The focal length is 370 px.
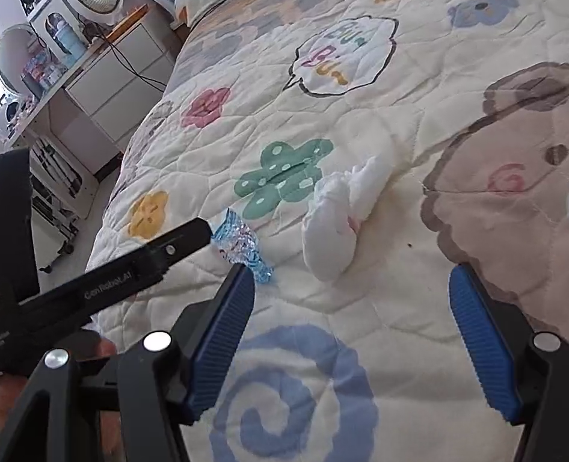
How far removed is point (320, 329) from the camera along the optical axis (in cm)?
20.5

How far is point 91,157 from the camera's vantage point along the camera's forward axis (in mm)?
2400

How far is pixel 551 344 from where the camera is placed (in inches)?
2.76

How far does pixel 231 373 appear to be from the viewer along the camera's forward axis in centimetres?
21.8

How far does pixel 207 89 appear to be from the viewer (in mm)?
509

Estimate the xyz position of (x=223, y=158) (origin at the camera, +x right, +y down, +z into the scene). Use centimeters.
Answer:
(-6.6, -7.4, 38.2)

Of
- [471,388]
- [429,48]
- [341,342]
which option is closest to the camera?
[471,388]

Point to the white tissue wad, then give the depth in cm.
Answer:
(342, 219), 20.7 cm

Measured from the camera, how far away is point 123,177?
0.52m

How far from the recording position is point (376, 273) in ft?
0.68

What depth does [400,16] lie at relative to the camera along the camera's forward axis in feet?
1.24

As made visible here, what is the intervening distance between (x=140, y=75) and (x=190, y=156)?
1.52 metres

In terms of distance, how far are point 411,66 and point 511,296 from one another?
0.796ft

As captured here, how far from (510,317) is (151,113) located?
630 millimetres

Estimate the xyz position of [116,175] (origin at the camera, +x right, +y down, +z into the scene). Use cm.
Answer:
(-119.4, -34.3, 240.2)

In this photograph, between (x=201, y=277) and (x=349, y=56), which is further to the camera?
(x=349, y=56)

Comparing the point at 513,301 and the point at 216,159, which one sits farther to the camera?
the point at 216,159

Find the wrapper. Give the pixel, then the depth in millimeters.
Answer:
[240,243], 282 millimeters

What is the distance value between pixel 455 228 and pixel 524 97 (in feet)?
0.39
